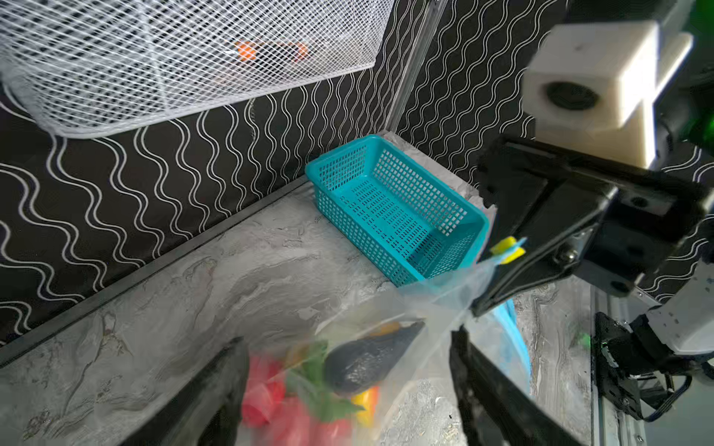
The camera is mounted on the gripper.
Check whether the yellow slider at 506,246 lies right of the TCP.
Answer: yes
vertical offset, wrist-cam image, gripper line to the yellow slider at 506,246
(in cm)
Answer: 1.5 cm up
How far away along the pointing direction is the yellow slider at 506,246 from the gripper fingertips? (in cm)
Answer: 4.3 cm
